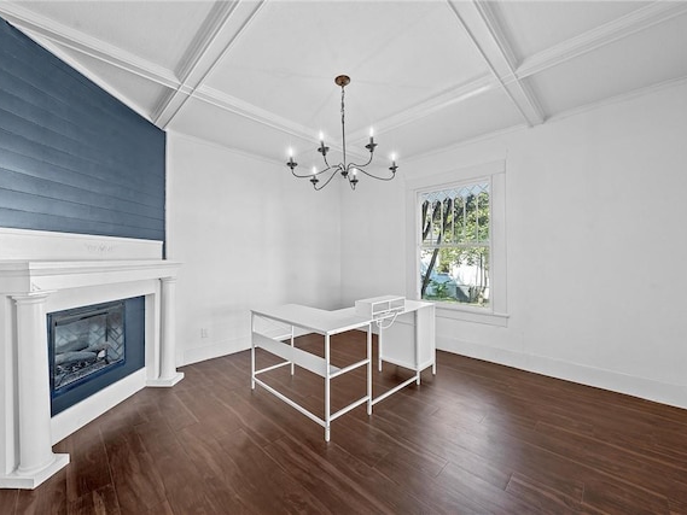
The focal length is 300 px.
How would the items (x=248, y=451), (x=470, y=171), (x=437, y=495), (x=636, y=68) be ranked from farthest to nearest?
(x=470, y=171), (x=636, y=68), (x=248, y=451), (x=437, y=495)

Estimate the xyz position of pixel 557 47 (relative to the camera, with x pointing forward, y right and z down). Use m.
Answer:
(2.14, 1.45, -1.43)

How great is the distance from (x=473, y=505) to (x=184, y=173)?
3.82 metres

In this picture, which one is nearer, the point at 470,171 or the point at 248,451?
the point at 248,451

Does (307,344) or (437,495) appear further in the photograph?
(307,344)

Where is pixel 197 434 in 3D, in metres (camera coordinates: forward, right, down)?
(2.13, -1.05, 1.27)

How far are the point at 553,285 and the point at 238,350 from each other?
372cm

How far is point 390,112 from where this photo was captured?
10.2 ft

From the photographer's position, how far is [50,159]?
197 cm

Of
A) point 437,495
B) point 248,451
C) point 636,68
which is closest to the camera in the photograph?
point 437,495

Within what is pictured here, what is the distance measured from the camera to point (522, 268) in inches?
136

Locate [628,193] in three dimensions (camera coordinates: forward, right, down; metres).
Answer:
(2.82, 2.52, -0.57)

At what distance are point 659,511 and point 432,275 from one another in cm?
289

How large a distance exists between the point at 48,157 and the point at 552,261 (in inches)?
173

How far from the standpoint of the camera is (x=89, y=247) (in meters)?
2.24

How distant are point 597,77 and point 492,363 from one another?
2880mm

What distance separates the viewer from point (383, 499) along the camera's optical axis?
62.7 inches

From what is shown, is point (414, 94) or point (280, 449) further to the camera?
point (414, 94)

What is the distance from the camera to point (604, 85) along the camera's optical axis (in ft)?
8.61

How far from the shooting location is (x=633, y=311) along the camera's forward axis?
9.23 ft

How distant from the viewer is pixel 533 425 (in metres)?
2.32

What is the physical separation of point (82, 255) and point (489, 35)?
10.5 ft

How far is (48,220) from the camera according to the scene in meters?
1.96
